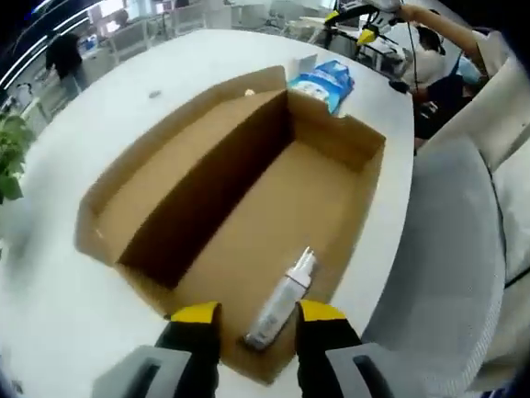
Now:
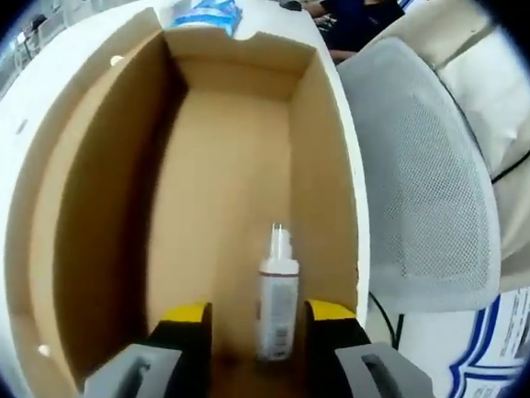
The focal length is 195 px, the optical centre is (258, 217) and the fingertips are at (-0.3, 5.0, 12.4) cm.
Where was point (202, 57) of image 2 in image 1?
[308, 120]
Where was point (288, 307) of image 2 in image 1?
[287, 305]
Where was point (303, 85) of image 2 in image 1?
[367, 165]
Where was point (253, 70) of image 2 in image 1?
[340, 142]
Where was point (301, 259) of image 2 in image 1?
[314, 280]
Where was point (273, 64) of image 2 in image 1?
[354, 143]
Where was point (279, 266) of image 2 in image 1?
[298, 275]
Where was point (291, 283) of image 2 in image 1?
[299, 291]
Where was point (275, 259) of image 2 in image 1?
[297, 269]
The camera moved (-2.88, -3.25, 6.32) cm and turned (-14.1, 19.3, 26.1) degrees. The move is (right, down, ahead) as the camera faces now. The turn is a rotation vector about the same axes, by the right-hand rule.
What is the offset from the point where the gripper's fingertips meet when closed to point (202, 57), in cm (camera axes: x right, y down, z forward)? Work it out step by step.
Same point in image 1: (308, 120)
Lens distortion: too large to triangulate
Depth ≈ 14.2 cm
Right of the camera ≈ -5.7 cm
Down from the camera ≈ -16.3 cm
Offset = (right, down, depth) - fingertips = (-5.7, -16.3, 14.2) - (-0.3, 5.0, 12.4) = (-5.4, -21.3, 1.8) cm
Is that point where the fingertips would close? no
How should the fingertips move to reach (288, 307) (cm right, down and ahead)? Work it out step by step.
Same point in image 1: (287, 305)
Lens distortion: small
Without the rotation = (287, 305) rotated by (14.1, -19.3, -26.1) degrees = (246, 247)
Parallax in y = 247 - 307 = -60 px
Pixels from centre = 247 - 217 = 30 px
Depth = (focal length * move down - pixels from centre * move ahead) / parallax = (195 * (-3.25) - 30 * 6.32) / (-60) = (-633.75 - 189.6) / (-60) = -823.35 / (-60) = 13.7 cm
Right of the camera ≈ 2.3 cm
Down from the camera ≈ 6.9 cm
Offset = (right, down, depth) - fingertips = (2.3, 6.9, 13.7) - (-0.3, 5.0, 12.4) = (2.6, 1.9, 1.3) cm
Is that point where the fingertips would close? no
